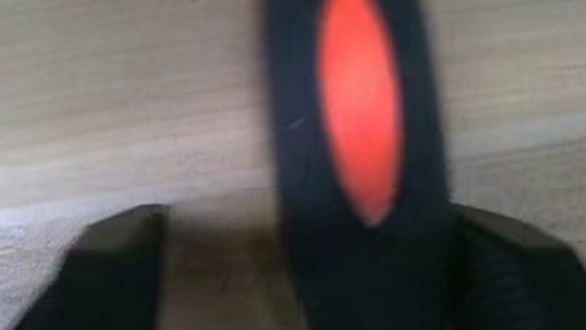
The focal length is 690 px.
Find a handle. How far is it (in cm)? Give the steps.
Position in the image: (359, 264)
Edge pixels: (281, 237), (451, 217)
Apparent size = sqrt((451 - 281)**2 + (237 - 217)**2) = 171 px
True size ~ 2.3 cm
Depth = focal length * true size / apparent size = 690 * 2.3 / 171 = 9.3 cm
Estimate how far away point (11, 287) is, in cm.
10.6
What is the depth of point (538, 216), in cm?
10.8
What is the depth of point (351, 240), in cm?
9.0
